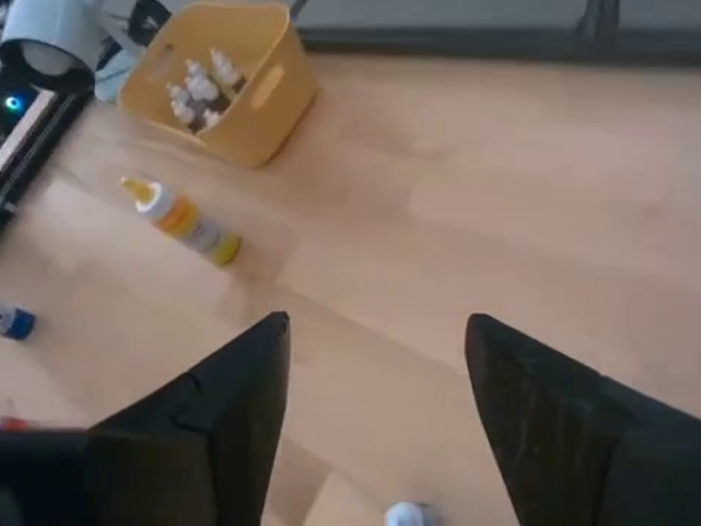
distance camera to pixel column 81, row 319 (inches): 19.7
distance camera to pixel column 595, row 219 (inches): 11.8
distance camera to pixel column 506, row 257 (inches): 12.5
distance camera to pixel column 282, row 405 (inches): 3.8
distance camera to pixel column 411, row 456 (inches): 11.4
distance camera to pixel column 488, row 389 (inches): 3.9
